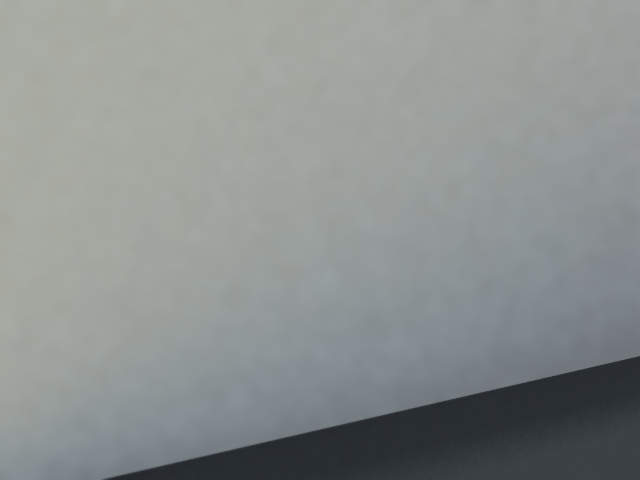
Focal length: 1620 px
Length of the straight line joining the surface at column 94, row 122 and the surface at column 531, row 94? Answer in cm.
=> 13.9 cm
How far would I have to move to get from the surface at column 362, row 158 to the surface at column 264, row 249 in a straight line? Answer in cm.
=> 3.5 cm
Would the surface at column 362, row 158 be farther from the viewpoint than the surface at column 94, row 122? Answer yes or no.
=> Yes
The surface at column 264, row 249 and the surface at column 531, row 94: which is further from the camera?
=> The surface at column 531, row 94
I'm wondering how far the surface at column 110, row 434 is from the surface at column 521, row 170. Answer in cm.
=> 13.8 cm
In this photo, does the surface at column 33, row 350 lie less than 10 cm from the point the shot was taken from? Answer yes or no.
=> No
